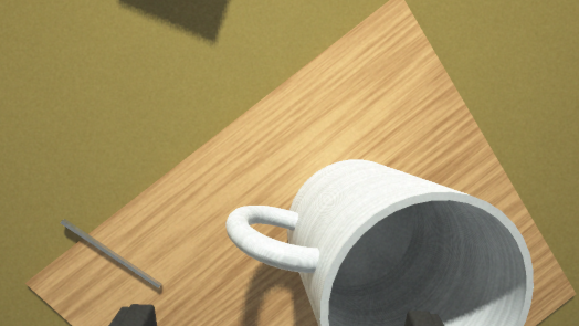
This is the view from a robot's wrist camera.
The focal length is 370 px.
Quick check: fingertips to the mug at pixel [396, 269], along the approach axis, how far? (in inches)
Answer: Roughly 4.4 in.
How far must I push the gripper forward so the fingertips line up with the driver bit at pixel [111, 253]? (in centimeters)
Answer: I'd say 9.7 cm.
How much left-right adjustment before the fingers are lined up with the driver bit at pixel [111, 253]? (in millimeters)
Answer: From here, 102 mm left.
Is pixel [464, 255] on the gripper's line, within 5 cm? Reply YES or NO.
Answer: NO
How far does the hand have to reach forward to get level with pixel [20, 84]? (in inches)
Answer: Around 4.7 in forward.
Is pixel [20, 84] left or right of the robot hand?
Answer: Left, judging by the image.
